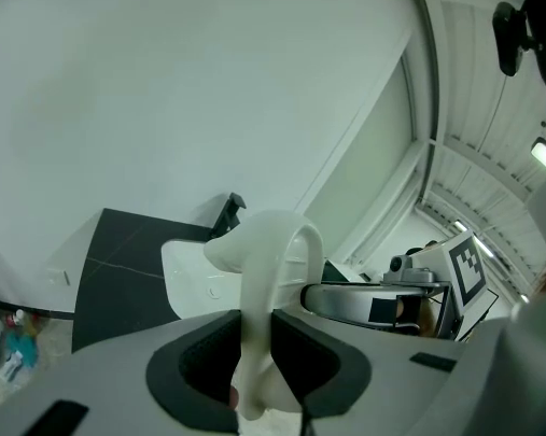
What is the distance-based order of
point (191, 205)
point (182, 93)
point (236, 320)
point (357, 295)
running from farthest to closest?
point (191, 205), point (182, 93), point (357, 295), point (236, 320)

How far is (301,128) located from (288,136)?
0.214 feet

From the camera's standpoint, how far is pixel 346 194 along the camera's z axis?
1.41 meters

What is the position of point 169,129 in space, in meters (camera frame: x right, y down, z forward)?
(-0.262, -0.239, 0.350)

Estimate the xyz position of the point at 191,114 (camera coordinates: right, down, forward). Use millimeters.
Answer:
(-207, -279, 362)

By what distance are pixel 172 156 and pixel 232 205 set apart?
0.779ft

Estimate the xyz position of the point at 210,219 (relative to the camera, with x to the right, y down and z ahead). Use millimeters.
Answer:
(-236, 2, 586)

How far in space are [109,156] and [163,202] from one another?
208 mm

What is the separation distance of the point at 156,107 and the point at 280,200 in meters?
0.58

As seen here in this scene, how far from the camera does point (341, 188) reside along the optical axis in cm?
131.1

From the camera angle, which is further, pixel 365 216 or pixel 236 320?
pixel 365 216

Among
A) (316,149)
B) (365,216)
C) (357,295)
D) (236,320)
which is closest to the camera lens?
(236,320)

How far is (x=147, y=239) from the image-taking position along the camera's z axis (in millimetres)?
360

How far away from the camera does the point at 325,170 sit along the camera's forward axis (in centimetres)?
80.9

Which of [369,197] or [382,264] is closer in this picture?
[369,197]

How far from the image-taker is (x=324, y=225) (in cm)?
150.2

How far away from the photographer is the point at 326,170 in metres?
0.81

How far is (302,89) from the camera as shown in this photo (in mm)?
495

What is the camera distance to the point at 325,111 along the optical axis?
0.60m

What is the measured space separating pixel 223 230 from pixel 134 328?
41.4 centimetres

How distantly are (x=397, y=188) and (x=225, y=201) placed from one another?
234.1 cm

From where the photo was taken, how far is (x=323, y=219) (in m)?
1.41

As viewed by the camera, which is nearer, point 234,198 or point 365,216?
point 234,198
